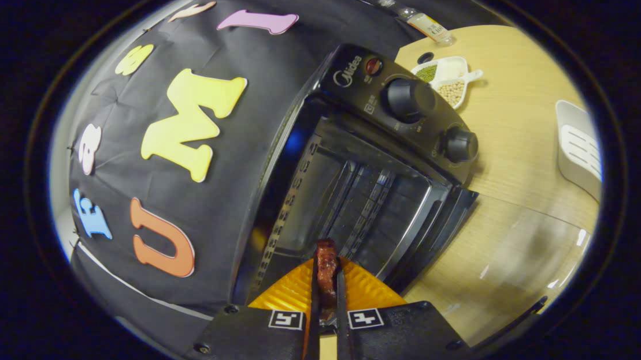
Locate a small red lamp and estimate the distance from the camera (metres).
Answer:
(373, 66), 0.096 metres

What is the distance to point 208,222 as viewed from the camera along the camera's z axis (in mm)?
475

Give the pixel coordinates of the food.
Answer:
(326, 267)

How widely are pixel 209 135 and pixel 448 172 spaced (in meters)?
0.561

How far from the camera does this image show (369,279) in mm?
97

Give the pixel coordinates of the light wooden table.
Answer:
[507,143]

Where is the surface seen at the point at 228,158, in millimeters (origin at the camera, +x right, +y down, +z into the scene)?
(-261, -72, 476)

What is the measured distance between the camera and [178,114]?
423 mm

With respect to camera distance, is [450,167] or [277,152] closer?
[277,152]

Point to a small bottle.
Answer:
[423,23]

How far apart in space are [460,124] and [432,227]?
0.120 meters

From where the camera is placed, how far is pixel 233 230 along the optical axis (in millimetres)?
493

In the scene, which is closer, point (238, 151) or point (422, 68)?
point (422, 68)

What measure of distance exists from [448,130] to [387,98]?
2.70 inches

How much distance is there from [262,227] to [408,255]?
0.503ft

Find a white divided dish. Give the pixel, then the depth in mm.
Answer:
(447,77), 216 mm

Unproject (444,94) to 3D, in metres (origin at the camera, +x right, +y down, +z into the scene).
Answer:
(0.200, -0.165, 0.221)

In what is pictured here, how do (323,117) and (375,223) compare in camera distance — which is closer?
(323,117)

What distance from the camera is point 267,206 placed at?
0.107m

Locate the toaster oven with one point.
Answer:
(357, 166)

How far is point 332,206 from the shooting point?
0.336 metres

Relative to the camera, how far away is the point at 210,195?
1.553 feet

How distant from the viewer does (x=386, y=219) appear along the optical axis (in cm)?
21.5
